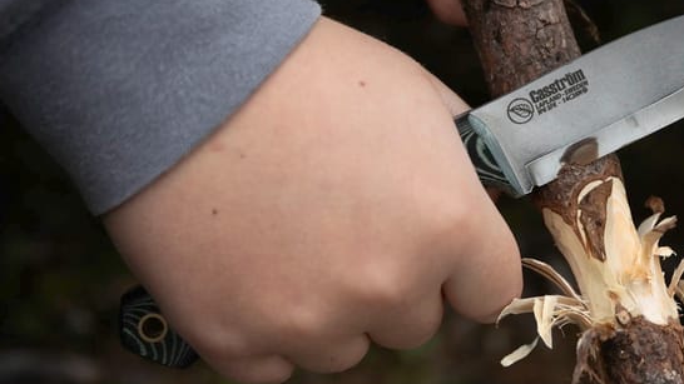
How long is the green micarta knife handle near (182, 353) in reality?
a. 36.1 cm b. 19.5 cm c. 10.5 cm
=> c
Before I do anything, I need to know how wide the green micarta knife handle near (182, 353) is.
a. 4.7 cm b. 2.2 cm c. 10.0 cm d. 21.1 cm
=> b
